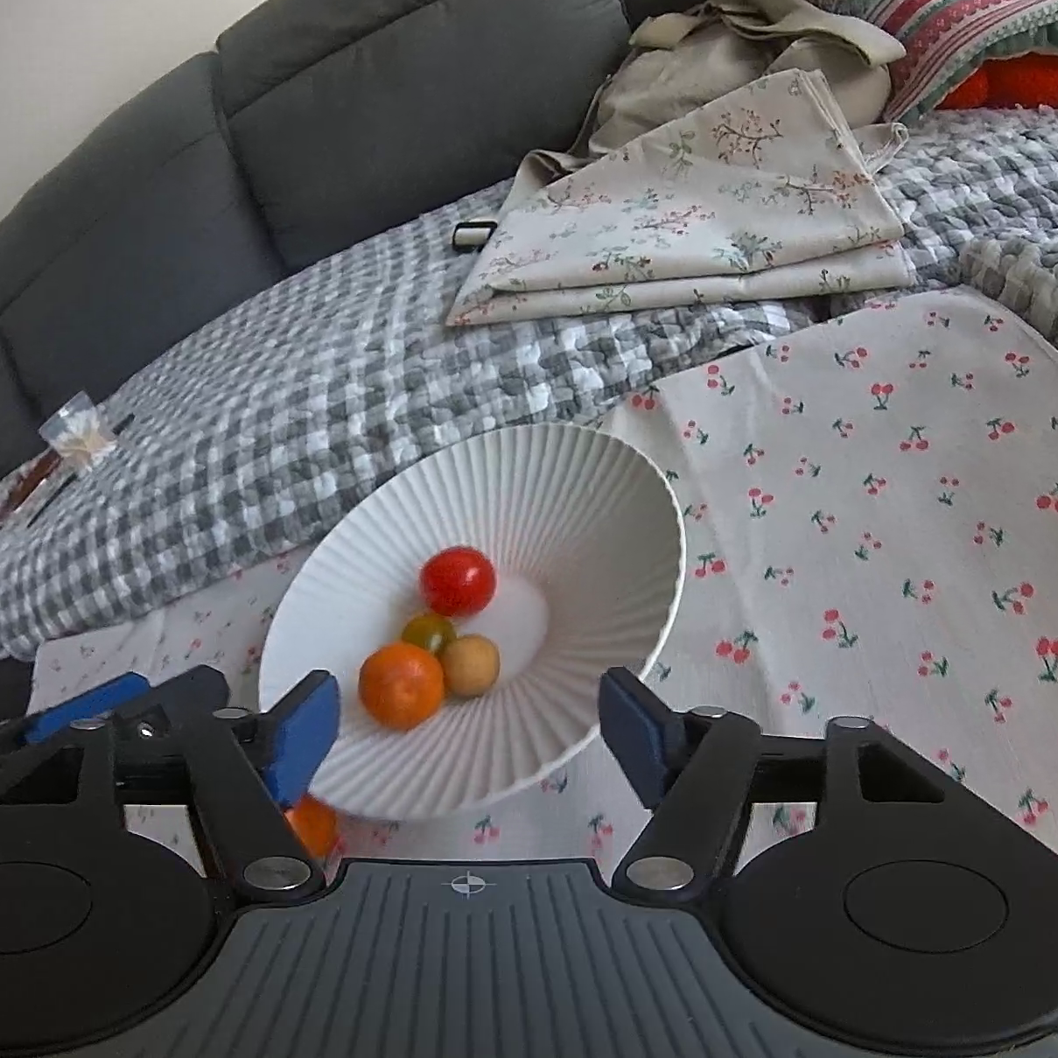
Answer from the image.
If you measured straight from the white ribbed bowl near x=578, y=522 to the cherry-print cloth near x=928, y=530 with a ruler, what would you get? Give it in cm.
16.3 centimeters or so.
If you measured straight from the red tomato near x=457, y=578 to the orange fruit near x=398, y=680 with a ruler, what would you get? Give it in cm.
5.9 centimeters or so.
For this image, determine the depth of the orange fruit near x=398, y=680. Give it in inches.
Its depth is about 10.4 inches.
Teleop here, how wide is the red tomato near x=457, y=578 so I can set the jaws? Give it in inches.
I'd say 1.4 inches.
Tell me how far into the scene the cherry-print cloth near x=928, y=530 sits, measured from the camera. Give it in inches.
Somewhere near 8.8 inches.
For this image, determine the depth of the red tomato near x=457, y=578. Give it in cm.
Approximately 30.2 centimeters.
